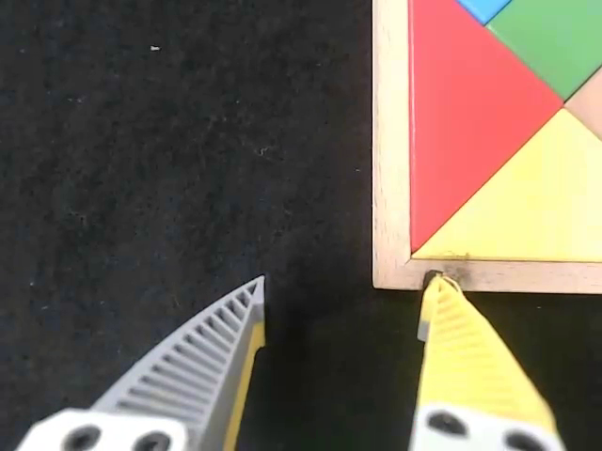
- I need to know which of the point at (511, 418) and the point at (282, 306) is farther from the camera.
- Looks like the point at (282, 306).
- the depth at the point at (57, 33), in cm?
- Roughly 14.4 cm from the viewpoint.
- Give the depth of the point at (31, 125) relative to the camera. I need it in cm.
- Somewhere near 14.0 cm.
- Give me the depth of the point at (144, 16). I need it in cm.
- The camera is 14.4 cm from the point at (144, 16).
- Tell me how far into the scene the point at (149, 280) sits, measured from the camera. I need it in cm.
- 13.4 cm or so.
